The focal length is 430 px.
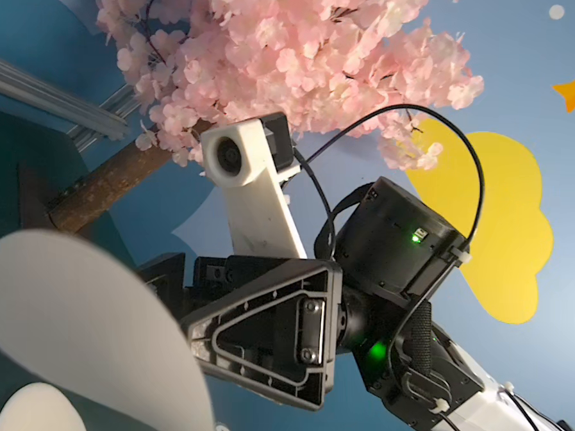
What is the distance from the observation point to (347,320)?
28.3cm

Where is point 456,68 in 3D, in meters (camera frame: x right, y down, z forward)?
(0.189, -0.157, 0.529)

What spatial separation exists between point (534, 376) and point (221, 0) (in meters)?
0.687

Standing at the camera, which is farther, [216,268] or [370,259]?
[370,259]

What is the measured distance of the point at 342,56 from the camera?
459 millimetres

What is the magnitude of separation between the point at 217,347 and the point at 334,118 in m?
0.392

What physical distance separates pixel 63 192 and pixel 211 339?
0.497m

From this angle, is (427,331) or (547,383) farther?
(547,383)

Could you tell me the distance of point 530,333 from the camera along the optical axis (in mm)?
725

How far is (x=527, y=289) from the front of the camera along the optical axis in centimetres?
72.5

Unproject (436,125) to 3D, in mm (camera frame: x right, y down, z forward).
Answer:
(218, -126, 694)

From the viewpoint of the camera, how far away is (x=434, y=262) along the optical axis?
289mm

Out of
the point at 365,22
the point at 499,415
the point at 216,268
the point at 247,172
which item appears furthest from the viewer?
the point at 365,22

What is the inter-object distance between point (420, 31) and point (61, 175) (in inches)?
21.60

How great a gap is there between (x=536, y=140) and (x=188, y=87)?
1.792 ft

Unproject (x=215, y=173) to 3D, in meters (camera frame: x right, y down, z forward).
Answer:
(-0.042, -0.021, 0.240)

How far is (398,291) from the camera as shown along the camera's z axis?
291 mm

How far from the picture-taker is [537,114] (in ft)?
2.376

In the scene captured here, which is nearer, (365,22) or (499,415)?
(499,415)

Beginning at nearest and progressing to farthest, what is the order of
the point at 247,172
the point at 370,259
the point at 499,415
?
1. the point at 247,172
2. the point at 370,259
3. the point at 499,415

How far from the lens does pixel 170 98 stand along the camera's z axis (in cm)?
50.3

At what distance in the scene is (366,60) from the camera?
52.1cm

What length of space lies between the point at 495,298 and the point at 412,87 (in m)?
0.372
